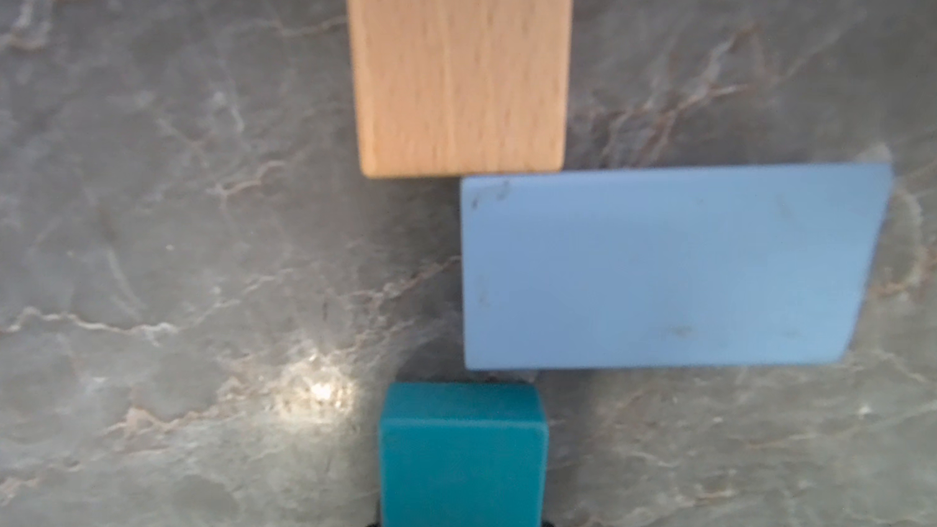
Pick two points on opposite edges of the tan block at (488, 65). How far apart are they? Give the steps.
Physical size ≈ 2.9 cm
Edges: (353, 65), (569, 65)
Size in pixels = 569 − 353 = 216 px
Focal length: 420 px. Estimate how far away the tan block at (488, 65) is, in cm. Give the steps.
Distance = focal length × physical size ÷ size in pixels = 420 × 2.9 ÷ 216 = 5.6 cm
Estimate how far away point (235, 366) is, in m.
0.086
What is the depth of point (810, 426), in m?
0.087
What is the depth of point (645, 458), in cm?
9.0
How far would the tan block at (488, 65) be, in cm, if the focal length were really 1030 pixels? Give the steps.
Distance = focal length × physical size ÷ size in pixels = 1030 × 2.9 ÷ 216 = 13.8 cm
